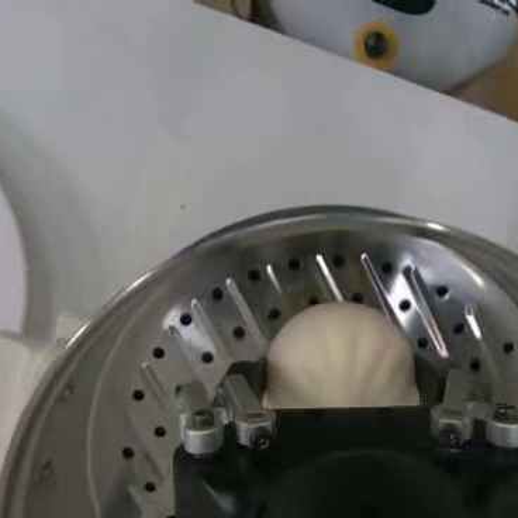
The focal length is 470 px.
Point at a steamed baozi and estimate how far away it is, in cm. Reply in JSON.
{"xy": [338, 356], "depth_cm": 22.9}
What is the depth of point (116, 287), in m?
0.40
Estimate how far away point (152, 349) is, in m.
0.26
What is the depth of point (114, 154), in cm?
38.5
